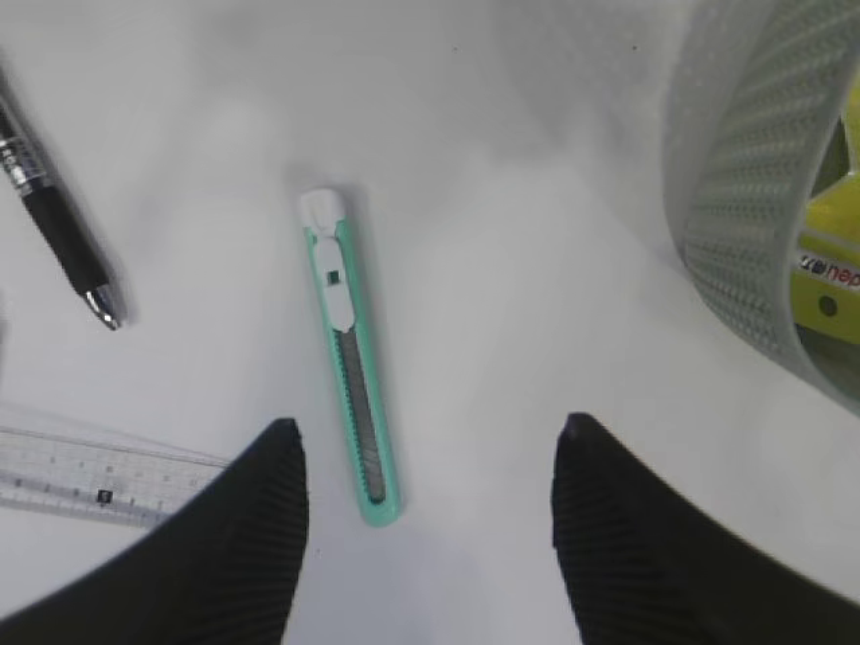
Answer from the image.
Seen from the wrist camera, the green knife near <352, 358> is offset from the fingertips by 1 inch left.
In the eye-in-hand camera, the up/down gap between the gripper's aim and the basket near <753, 200> is 1 inch up.
The basket near <753, 200> lies to the gripper's right.
From where the picture was taken, the basket near <753, 200> is about 7 inches away.
